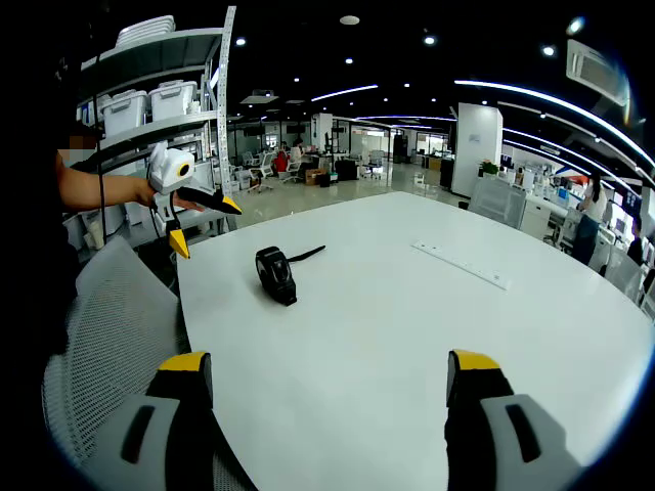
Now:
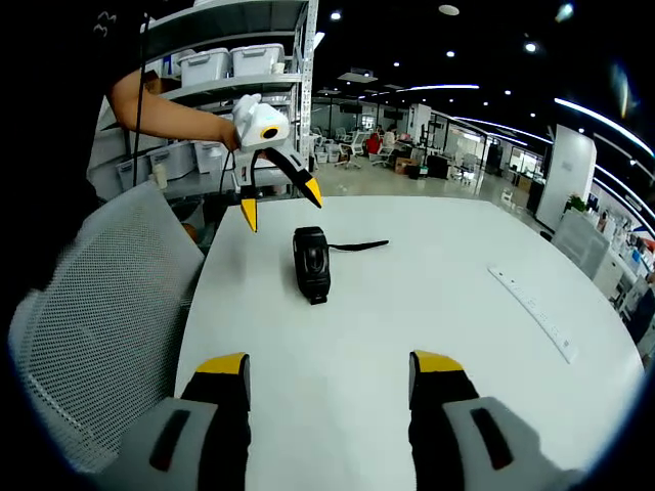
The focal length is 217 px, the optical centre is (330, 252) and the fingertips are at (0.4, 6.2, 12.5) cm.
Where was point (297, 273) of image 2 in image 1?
[265, 288]
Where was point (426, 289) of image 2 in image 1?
[367, 273]
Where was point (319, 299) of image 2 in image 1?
[292, 300]
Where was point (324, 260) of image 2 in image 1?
[287, 269]
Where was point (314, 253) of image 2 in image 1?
[280, 264]
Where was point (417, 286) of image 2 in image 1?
[359, 272]
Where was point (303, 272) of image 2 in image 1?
[273, 283]
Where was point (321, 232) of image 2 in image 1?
[278, 249]
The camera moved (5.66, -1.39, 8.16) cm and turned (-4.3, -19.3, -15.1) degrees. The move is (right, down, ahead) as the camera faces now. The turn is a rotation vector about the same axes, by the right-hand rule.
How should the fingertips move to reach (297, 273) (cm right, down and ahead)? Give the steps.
Same point in image 1: (265, 288)
Lens distortion: small
Without the rotation = (265, 288) rotated by (4.3, 19.3, 15.1) degrees = (335, 262)
Disparity in x = 335 − 297 = 38 px
Pixels from centre = 335 − 330 = 5 px
Depth = (focal length × move right − pixels from centre × move ahead) ÷ disparity = (217 × 5.66 − 5 × 8.16) ÷ 38 = (1228.22 − 40.8) ÷ 38 = 1187.42 ÷ 38 = 31.2 cm
Right of the camera ≈ -4.9 cm
Down from the camera ≈ 3.1 cm
From the fingertips = (right, down, depth) − fingertips = (-4.9, 3.1, 31.2) − (0.4, 6.2, 12.5) = (-5.3, -3.1, 18.7) cm
Would closing now pinch that exact spot? no
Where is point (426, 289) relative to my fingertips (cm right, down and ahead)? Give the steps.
Same point in image 1: (367, 273)
Lens distortion: too large to triangulate
Depth ≈ 33.3 cm
Right of the camera ≈ 15.9 cm
Down from the camera ≈ 6.2 cm
From the fingertips = (right, down, depth) − fingertips = (15.9, 6.2, 33.3) − (0.4, 6.2, 12.5) = (15.5, 0.0, 20.8) cm
Would closing now pinch that exact spot? no
